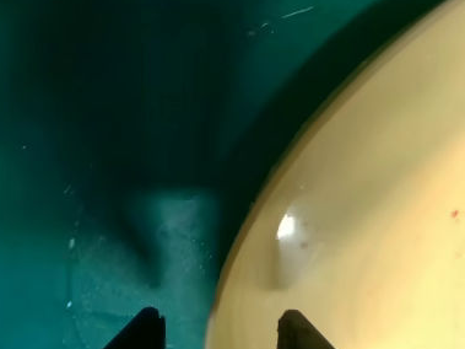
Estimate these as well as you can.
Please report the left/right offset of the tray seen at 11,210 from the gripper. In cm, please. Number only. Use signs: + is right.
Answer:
-4.7
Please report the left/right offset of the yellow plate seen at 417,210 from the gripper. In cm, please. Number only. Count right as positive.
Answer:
+5.1
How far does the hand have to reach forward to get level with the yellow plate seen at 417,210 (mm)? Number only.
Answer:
18
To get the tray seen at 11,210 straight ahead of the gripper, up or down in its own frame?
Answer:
up
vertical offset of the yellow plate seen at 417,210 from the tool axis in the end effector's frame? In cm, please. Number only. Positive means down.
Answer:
-2.2
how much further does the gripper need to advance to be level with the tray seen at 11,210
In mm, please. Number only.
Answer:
8
